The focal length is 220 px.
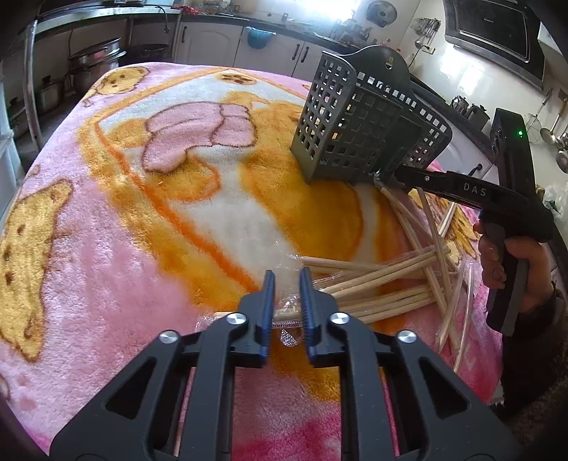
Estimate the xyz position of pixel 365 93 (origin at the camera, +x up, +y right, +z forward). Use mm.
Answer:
(107, 66, 145)

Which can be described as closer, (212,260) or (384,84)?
(212,260)

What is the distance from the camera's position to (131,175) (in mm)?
152

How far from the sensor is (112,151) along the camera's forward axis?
0.530 feet

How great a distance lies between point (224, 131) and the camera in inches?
9.04

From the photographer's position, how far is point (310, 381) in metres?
0.103

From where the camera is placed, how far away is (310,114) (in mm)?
202

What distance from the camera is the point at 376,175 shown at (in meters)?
0.232

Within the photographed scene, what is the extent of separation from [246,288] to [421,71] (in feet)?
6.706

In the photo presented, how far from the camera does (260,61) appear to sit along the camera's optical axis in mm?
1142

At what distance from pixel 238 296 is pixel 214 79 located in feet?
1.379

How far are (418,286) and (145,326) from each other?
0.699 ft

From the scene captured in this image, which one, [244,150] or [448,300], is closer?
[448,300]

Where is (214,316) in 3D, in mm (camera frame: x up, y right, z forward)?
(-51, -39, 112)

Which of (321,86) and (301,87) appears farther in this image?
(301,87)

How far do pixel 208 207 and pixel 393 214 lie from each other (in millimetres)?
196

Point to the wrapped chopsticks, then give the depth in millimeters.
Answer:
[374, 276], 149 millimeters

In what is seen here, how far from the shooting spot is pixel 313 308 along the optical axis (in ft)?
0.286

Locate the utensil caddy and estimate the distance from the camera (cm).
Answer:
(358, 138), 18.7 cm
